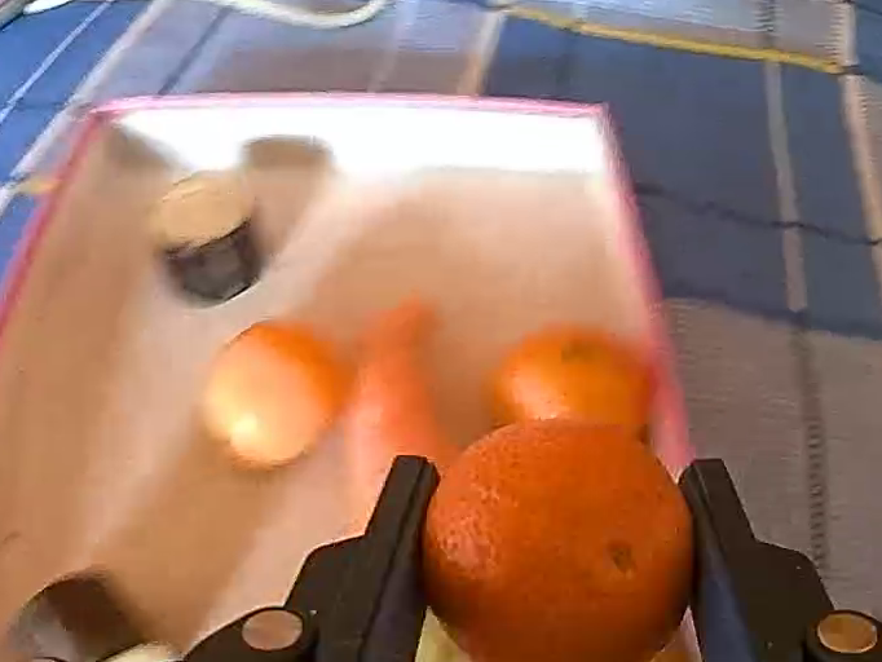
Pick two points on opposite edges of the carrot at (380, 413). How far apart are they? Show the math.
True size ≈ 2.3 cm
Edge pixels: (347, 418), (434, 406)
Size in the image = √((434 − 347)² + (418 − 406)²) = 88 px
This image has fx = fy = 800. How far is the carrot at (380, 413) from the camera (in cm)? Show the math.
Depth = focal length × true size / size in the image = 800 × 2.3 / 88 = 20.9 cm
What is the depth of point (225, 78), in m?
0.322
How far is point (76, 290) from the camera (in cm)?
22.5
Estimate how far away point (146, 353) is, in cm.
22.1
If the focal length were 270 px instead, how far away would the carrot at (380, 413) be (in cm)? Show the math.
Depth = focal length × true size / size in the image = 270 × 2.3 / 88 = 7.1 cm
